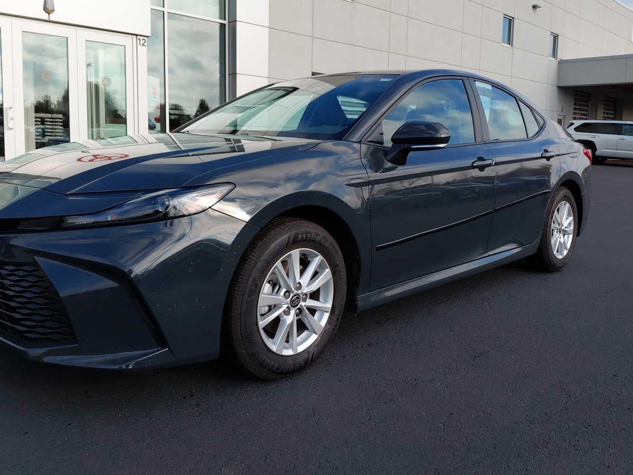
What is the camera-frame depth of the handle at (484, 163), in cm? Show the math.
Edges: (473, 161), (492, 165)
Physical size across the view ≈ 11.7 cm
Size in pixels = √((492 − 473)² + (165 − 161)²) = 19 px
Focal length ≈ 540 px
Depth = focal length × physical size ÷ size in pixels = 540 × 11.7 ÷ 19 = 332.5 cm
